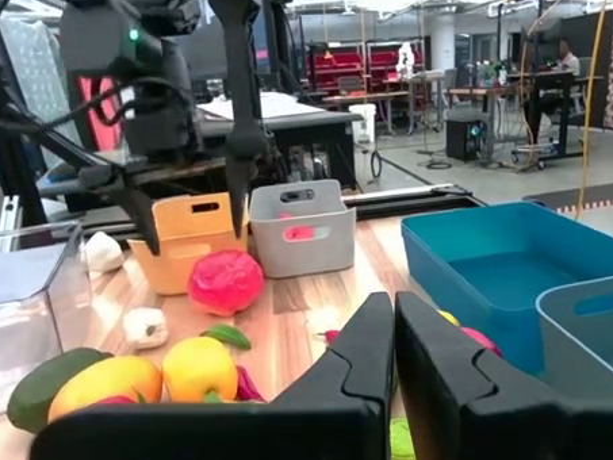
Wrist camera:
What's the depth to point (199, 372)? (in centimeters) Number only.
33.1
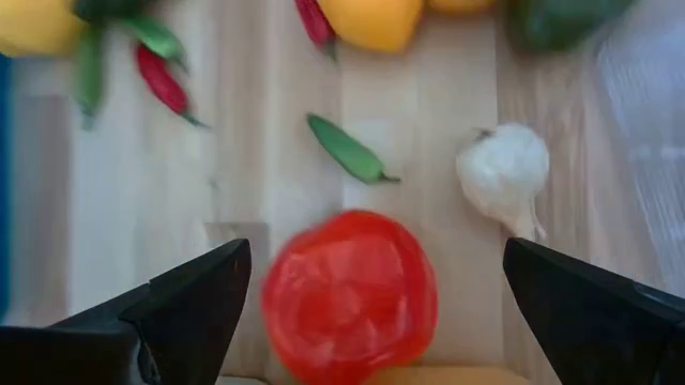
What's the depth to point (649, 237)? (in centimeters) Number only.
18.2
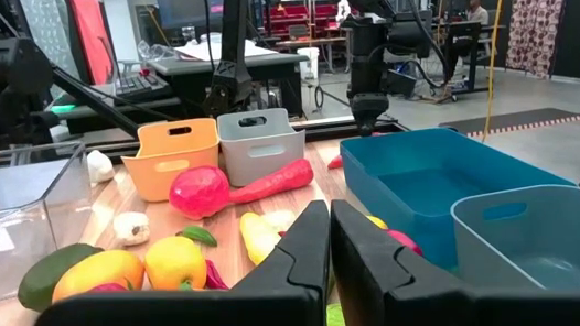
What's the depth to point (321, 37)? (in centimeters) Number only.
512.1
